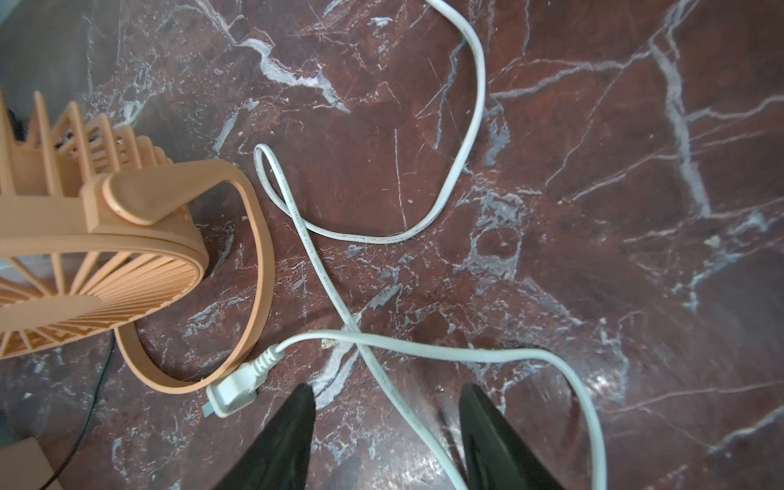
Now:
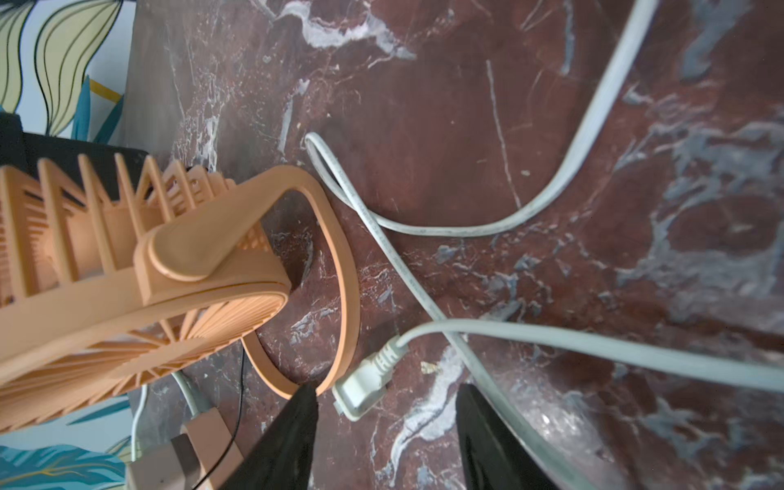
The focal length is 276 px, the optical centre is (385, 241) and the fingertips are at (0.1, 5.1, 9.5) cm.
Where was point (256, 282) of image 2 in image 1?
[187, 246]
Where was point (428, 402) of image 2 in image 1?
[323, 374]
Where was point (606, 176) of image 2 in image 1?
[451, 210]
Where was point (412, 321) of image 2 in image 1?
[319, 305]
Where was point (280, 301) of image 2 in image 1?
[193, 279]
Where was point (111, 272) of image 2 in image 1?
[58, 197]
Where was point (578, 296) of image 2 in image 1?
[433, 281]
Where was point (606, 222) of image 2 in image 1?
[449, 236]
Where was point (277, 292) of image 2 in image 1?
[198, 264]
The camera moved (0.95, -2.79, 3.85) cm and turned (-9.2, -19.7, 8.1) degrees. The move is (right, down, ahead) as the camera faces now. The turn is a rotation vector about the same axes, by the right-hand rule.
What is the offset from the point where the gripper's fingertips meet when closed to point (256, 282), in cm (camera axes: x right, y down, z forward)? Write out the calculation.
In image 1: (187, 246)
Lens distortion: small
With the camera's turn undone = (187, 246) rotated by (9.2, 19.7, -8.1) degrees = (305, 221)
Disparity in y = 221 - 282 = -61 px
Pixels from centre = 221 - 241 = -20 px
Depth = (focal length * move down - pixels from centre * move ahead) / disparity = (276 * (-2.79) - (-20) * 3.85) / (-61) = (-770.04 - (-77)) / (-61) = -693.04 / (-61) = 11.4 cm
Right of the camera = (x - centre x) * depth / focal length = (256 - 385) * 11.4 / 276 = -5.3 cm
Down from the camera = (y - centre y) * depth / focal length = (282 - 241) * 11.4 / 276 = 1.7 cm
Offset = (right, down, depth) - fingertips = (-5.3, 1.7, 11.4) - (0.1, 5.1, 9.5) = (-5.4, -3.4, 1.9) cm
Is that point where the fingertips would close? no
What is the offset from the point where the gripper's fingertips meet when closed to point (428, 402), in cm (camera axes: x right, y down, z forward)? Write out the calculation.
In image 1: (323, 374)
Lens distortion: small
With the camera's turn undone = (323, 374) rotated by (9.2, 19.7, -8.1) degrees = (435, 322)
Disparity in y = 322 - 402 = -80 px
Pixels from centre = 322 - 241 = 81 px
Depth = (focal length * move down - pixels from centre * move ahead) / disparity = (276 * (-2.79) - 81 * 3.85) / (-80) = (-770.04 - 311.85) / (-80) = -1081.89 / (-80) = 13.5 cm
Right of the camera: about 2.1 cm
Down from the camera: about 7.4 cm
Offset = (right, down, depth) - fingertips = (2.1, 7.4, 13.5) - (0.1, 5.1, 9.5) = (2.0, 2.3, 4.0) cm
Is that point where the fingertips would close? no
